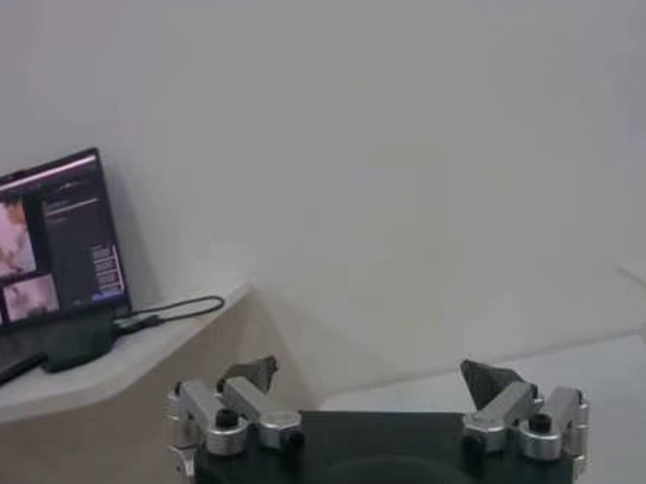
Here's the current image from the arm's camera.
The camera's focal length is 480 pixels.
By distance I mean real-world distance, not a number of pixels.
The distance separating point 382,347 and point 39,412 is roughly 43.3cm.
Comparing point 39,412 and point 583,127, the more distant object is point 583,127.
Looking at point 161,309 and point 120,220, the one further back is point 120,220.
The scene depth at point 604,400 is 49.9cm.
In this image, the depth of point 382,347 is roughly 70.0cm.
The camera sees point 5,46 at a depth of 76.3cm.
